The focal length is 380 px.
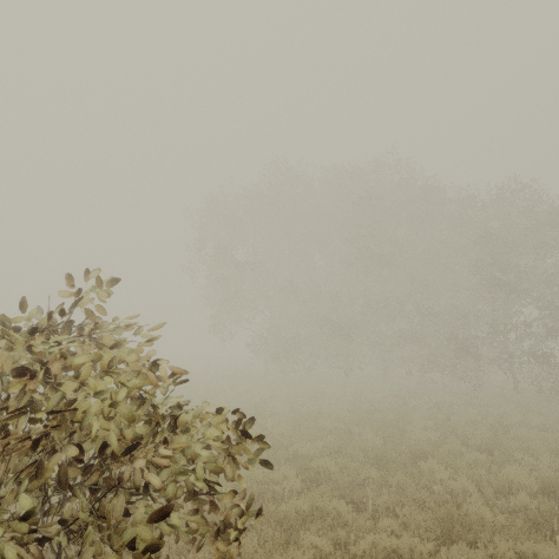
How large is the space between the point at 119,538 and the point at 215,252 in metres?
25.1

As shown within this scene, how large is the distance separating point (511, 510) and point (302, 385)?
1851cm

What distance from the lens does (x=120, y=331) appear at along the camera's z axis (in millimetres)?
3125

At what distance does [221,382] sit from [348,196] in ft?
53.1

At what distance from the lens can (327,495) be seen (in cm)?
690

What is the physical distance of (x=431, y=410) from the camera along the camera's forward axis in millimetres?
16040

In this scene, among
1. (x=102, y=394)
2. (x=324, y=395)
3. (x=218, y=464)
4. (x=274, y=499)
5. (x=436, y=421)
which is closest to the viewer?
(x=102, y=394)

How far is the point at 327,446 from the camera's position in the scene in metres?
11.4

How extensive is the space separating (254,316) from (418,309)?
12.3 m

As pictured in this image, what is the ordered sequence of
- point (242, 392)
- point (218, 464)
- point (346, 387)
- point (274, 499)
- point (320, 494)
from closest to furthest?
point (218, 464) < point (320, 494) < point (274, 499) < point (242, 392) < point (346, 387)

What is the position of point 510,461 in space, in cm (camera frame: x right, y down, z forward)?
(580, 458, 953)

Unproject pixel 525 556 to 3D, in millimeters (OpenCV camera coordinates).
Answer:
(3545, 3984, 5471)

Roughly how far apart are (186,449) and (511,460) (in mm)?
9570

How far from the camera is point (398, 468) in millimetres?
8921

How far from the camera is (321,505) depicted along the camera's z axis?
675cm

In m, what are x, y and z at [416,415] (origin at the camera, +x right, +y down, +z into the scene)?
(5.22, 5.17, 14.37)

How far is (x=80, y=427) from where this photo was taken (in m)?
2.58

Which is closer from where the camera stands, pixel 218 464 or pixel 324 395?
pixel 218 464

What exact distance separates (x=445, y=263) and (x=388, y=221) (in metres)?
4.44

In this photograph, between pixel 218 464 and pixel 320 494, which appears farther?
pixel 320 494

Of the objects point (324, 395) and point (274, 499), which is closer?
point (274, 499)

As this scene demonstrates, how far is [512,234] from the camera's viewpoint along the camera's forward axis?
2122cm
